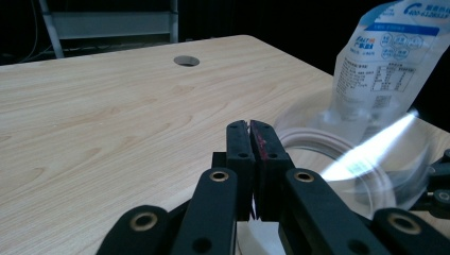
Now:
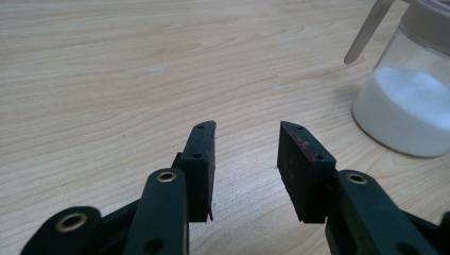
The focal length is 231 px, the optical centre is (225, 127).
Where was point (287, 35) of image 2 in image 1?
[169, 133]
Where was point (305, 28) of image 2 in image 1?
[194, 116]
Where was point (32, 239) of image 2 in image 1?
on the gripper
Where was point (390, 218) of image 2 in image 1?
on the gripper
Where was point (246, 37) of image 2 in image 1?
[116, 145]
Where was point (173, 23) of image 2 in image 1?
[20, 131]
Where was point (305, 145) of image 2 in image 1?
on the gripper
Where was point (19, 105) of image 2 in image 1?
out of view
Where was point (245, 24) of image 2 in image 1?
[122, 121]
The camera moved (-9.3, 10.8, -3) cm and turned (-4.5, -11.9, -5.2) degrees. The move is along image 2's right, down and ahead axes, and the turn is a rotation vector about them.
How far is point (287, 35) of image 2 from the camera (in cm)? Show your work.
Same point in image 1: (169, 133)
Lens distortion: small
Corrected for the turn = (169, 133) rotated by (4.5, 11.9, 5.2) degrees = (218, 112)
Disparity in y = 112 - 35 = 77 px
Pixels from centre = 112 - 127 = -15 px
Depth = (focal length · move down - pixels from centre · move ahead) / disparity = (231 · 10.8 - (-15) · (-3)) / 77 = (2494.8 - 45) / 77 = 2449.8 / 77 = 31.8 cm
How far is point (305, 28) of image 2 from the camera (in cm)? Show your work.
Same point in image 1: (194, 116)
Lens distortion: small
Corrected for the turn = (194, 116) rotated by (4.5, 11.9, 5.2) degrees = (244, 97)
Disparity in y = 97 - 28 = 69 px
Pixels from centre = 97 - 127 = -30 px
Depth = (focal length · move down - pixels from centre · move ahead) / disparity = (231 · 10.8 - (-30) · (-3)) / 69 = (2494.8 - 90) / 69 = 2404.8 / 69 = 34.9 cm
